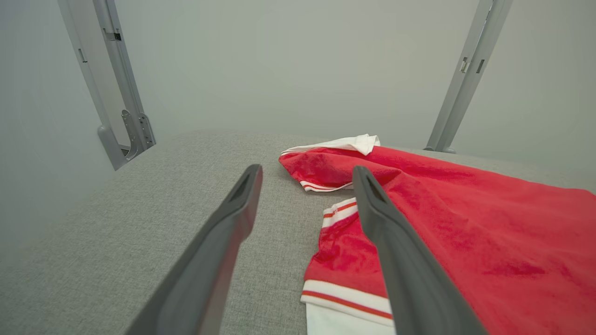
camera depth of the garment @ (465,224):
21.9 cm
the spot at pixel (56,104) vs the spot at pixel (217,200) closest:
The spot at pixel (217,200)
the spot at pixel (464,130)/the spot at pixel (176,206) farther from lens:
The spot at pixel (464,130)
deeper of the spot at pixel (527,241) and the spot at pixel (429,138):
The spot at pixel (429,138)
